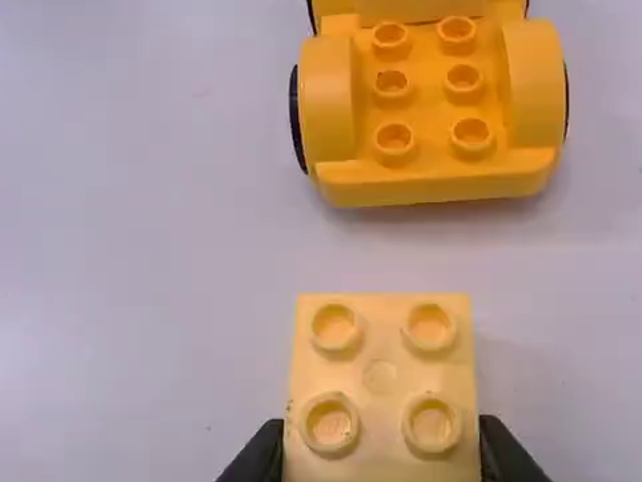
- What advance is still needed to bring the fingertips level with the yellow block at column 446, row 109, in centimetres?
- 5 centimetres forward.
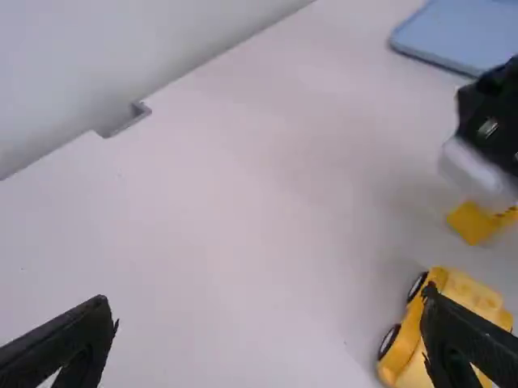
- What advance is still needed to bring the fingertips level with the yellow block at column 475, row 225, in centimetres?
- 16 centimetres forward.
